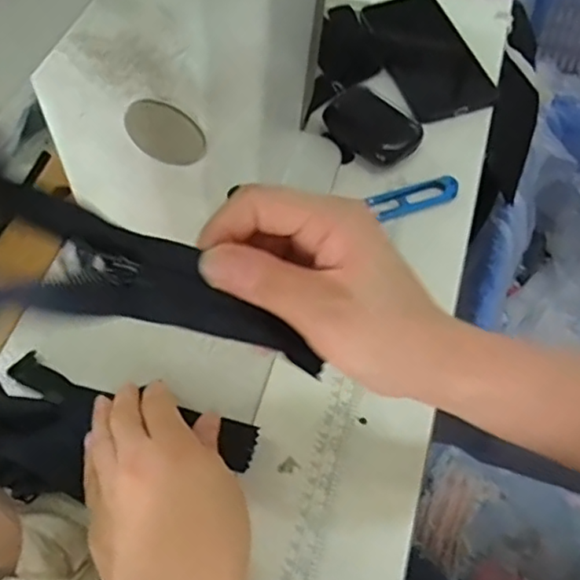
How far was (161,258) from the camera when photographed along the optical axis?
0.240 metres

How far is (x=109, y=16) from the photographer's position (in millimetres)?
294

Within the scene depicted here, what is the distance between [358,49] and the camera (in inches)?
23.46

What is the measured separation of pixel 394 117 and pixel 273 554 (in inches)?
14.08

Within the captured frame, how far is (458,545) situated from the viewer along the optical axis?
20.16 inches

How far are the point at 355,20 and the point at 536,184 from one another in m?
0.355

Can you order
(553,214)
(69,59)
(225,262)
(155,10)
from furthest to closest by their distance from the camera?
(553,214) > (69,59) > (155,10) > (225,262)

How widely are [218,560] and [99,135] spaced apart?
0.246 m

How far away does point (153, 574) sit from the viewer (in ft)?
0.928

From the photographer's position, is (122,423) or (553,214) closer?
(122,423)

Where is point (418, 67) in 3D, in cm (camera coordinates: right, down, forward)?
(12.0, -20.7, 57.3)

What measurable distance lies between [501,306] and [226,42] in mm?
632

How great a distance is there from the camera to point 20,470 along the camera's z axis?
14.52 inches

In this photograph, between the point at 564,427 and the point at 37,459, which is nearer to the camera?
the point at 564,427

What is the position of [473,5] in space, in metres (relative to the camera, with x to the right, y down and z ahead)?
(0.187, -0.290, 0.627)

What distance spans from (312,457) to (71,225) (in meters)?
0.237

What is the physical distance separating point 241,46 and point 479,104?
31.5 cm

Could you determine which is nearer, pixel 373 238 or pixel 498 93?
pixel 373 238

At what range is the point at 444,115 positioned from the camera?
55.3 cm

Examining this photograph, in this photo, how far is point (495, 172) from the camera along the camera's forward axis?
0.531m

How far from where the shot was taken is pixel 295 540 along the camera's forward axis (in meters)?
0.374

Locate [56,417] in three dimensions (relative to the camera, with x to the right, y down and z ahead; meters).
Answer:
(-0.148, 0.081, 0.395)

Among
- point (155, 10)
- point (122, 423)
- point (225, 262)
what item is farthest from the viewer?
point (122, 423)
